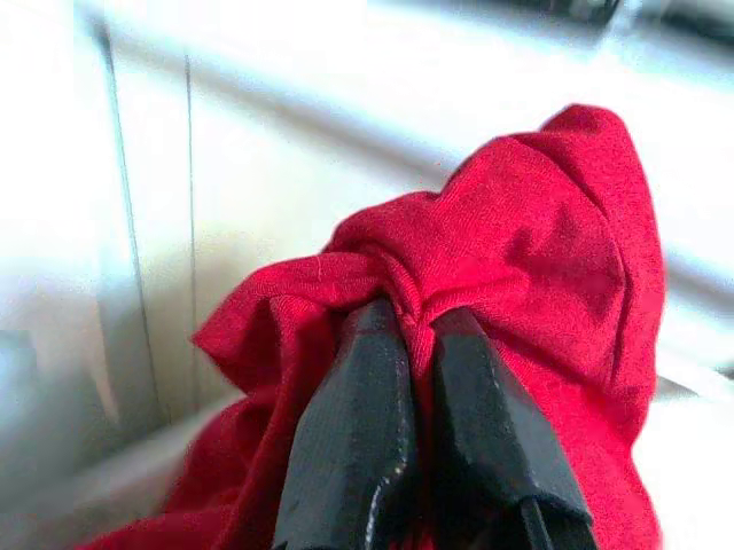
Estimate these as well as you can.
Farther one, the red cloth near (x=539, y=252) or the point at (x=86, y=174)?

the point at (x=86, y=174)

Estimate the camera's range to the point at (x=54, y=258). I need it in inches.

11.0 inches

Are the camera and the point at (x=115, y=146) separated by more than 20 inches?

no

